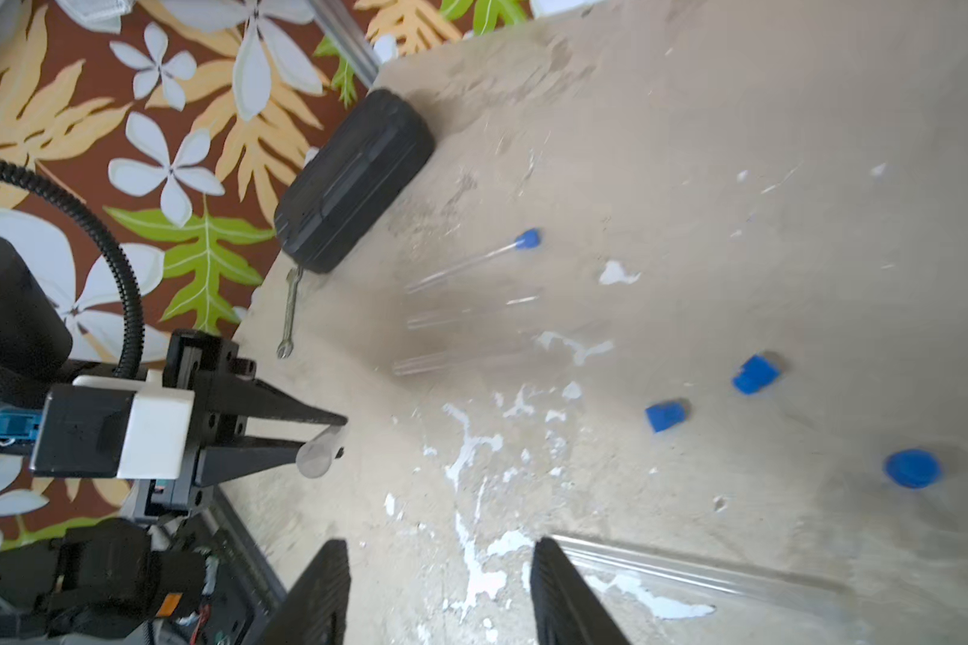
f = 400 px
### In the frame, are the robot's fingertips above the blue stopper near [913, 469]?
No.

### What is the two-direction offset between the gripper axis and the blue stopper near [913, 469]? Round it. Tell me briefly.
You'd move 9 in to the right and 2 in down.

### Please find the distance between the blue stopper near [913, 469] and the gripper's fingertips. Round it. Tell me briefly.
I estimate 10 in.

